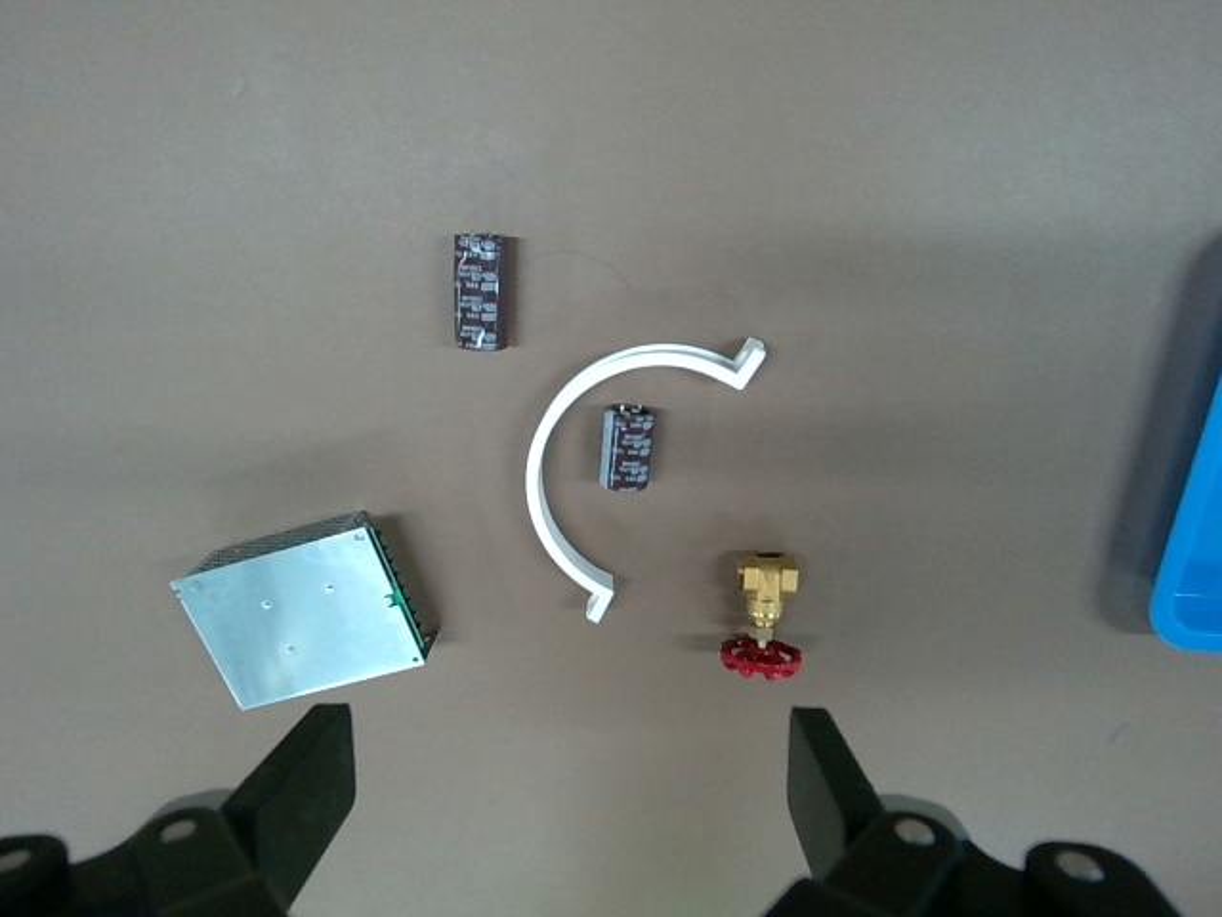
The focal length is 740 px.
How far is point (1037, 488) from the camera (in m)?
0.464
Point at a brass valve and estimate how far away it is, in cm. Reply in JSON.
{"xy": [766, 574], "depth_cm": 46.0}
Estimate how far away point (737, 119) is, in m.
0.396
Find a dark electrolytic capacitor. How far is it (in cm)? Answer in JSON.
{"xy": [625, 421], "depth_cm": 42.4}
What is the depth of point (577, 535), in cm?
47.6
